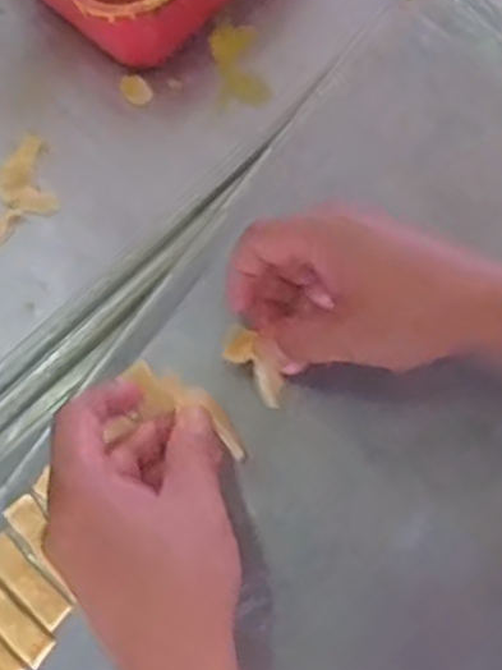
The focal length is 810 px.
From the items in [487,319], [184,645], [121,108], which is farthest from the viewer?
[121,108]

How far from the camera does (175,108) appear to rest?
0.499m

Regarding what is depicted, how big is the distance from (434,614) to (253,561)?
93 mm

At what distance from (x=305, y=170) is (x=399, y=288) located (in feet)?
0.382

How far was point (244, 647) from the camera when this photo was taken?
40.2cm

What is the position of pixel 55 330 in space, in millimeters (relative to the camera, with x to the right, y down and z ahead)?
(-113, -3, 464)

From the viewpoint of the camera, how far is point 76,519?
0.318 meters

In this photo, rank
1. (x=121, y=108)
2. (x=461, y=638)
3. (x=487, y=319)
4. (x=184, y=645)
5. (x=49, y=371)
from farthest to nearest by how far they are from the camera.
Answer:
(x=121, y=108) → (x=49, y=371) → (x=461, y=638) → (x=487, y=319) → (x=184, y=645)

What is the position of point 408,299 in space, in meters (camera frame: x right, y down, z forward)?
(0.070, -0.016, 0.363)

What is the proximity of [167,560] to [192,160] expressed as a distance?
0.851ft

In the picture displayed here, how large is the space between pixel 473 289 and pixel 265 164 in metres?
0.155

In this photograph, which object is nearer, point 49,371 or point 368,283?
point 368,283

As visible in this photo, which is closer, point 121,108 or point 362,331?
point 362,331

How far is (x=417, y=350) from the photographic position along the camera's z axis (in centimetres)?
36.6

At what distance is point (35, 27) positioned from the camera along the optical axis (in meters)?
0.514

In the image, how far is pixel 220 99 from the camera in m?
0.498

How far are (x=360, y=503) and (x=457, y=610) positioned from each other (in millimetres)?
69

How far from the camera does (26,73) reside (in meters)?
0.510

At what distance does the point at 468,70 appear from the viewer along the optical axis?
1.537 ft

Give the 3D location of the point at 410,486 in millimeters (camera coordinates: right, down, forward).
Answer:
(82, 77, 418)

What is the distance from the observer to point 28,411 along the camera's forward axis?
0.446 meters

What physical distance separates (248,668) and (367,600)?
0.221 feet

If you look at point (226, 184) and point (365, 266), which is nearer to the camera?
point (365, 266)
